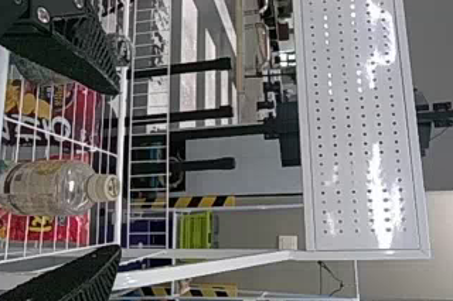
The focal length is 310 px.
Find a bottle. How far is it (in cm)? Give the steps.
Pixel: (53, 188)
Edges: (58, 160), (58, 215)
Size in the image = 215 − 160 = 55 px
Physical size ≈ 6.0 cm
Depth = focal length × physical size / size in the image = 310 × 6.0 / 55 = 33.8 cm
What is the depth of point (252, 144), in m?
2.299
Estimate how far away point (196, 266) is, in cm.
36.2
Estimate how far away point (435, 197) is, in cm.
195.3
